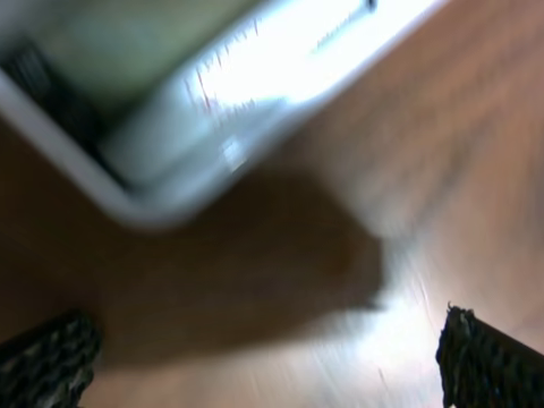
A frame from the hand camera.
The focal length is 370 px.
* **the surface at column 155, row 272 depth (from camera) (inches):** 3.8
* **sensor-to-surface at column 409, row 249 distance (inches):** 4.4
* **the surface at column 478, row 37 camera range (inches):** 3.9
